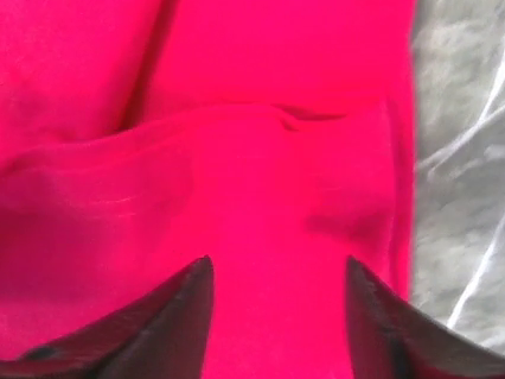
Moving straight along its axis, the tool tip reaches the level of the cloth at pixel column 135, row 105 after 7.1 cm.
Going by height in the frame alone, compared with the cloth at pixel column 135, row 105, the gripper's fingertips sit lower.
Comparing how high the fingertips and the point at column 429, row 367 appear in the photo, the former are higher.
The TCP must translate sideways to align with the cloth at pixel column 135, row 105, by 5.9 cm left.
